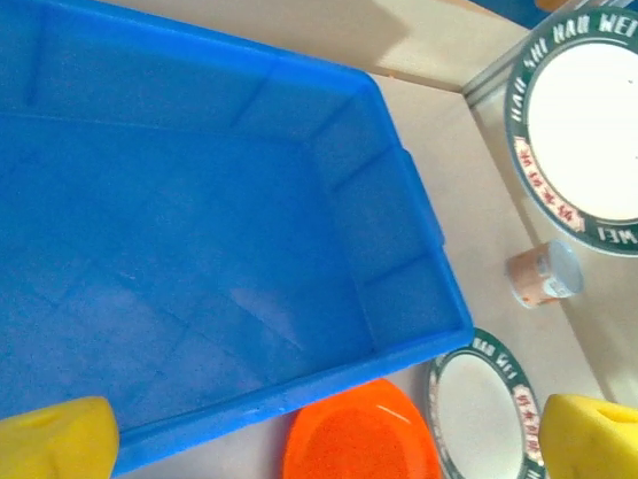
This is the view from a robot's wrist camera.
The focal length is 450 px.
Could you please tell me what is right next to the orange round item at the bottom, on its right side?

A white plate with a green patterned rim

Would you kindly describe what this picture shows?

A view from above shows a large blue plastic container on a pale surface, with green-rimmed white plates, an orange round dish and a small jar-like item beside it, and yellow gripper fingers at the lower corners.

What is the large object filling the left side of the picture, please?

A blue plastic bin

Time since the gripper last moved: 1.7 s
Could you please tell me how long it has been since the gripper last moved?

1.7 s

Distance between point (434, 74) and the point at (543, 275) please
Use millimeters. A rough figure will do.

Approx. 341mm

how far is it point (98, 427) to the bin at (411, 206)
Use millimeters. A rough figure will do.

Approx. 307mm

